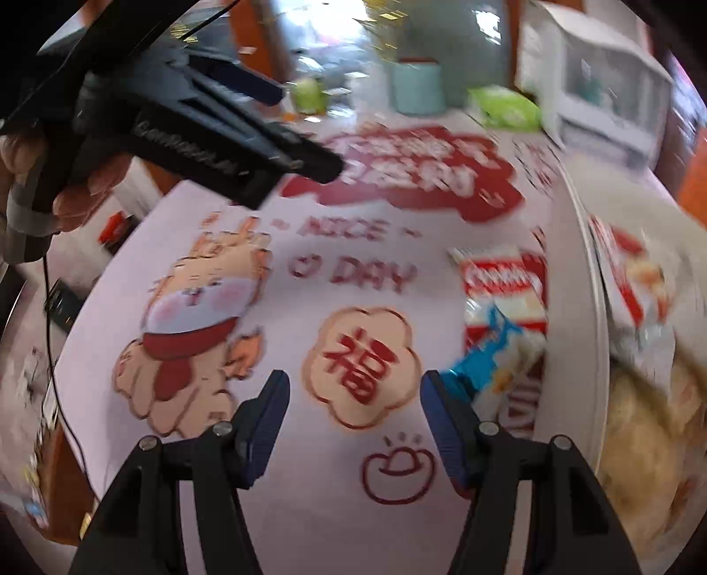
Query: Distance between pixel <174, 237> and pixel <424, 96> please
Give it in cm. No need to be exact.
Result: 53 cm
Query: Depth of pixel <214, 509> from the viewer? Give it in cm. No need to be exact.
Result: 4 cm
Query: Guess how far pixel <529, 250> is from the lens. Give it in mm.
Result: 214 mm
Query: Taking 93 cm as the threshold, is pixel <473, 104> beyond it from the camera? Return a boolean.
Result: false
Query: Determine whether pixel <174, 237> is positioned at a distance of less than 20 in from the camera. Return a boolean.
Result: true
